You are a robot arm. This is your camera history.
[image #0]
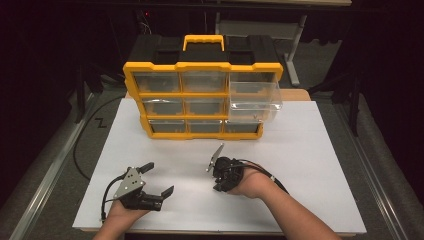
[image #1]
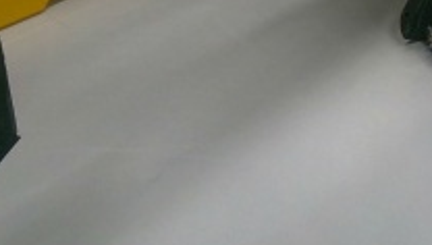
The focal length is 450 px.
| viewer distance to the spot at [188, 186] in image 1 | 16.5 cm |
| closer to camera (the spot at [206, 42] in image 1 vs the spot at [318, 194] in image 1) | the spot at [318, 194] in image 1 |
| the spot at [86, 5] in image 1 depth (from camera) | 25.3 cm |
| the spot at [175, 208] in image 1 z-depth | 15.8 cm |
